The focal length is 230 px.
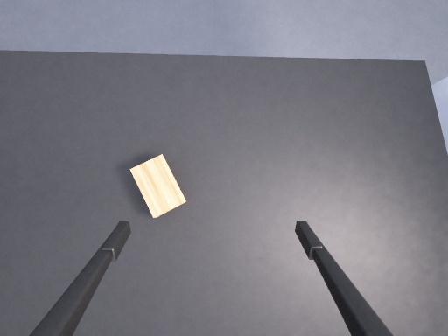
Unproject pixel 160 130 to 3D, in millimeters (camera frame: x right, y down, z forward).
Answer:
(-77, -45, 279)

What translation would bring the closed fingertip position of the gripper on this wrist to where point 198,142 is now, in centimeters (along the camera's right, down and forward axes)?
(-2.6, -6.5, 15.2)

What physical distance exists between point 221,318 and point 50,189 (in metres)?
0.23

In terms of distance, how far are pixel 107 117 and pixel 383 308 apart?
400mm

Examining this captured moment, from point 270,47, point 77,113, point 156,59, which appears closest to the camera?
point 77,113

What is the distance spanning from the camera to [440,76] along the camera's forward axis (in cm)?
125.1

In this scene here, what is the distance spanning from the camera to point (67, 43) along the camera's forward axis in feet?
3.37

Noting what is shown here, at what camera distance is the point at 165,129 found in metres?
0.28

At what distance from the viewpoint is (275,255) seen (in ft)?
0.88

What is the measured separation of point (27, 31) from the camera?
3.327 ft

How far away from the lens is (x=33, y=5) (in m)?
1.04

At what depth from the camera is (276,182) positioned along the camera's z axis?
285 millimetres

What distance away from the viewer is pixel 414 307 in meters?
0.28

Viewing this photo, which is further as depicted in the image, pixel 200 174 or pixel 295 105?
pixel 295 105

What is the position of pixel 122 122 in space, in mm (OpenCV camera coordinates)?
(-121, -54, 275)

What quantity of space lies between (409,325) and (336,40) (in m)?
1.32

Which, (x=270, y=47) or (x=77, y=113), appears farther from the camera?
(x=270, y=47)

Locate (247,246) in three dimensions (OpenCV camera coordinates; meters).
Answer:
(0.027, 0.091, 0.266)

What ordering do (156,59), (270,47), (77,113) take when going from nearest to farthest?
1. (77,113)
2. (156,59)
3. (270,47)

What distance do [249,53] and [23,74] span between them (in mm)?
1038

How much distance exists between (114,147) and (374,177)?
13.00 inches

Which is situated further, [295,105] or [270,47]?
[270,47]

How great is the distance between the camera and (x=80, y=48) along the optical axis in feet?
3.38

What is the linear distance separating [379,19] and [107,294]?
1.72 m

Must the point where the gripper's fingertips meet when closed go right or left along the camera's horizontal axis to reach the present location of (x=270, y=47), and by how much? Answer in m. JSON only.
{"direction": "right", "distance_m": 0.241}

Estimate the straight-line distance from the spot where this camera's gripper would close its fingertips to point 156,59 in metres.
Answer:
0.25
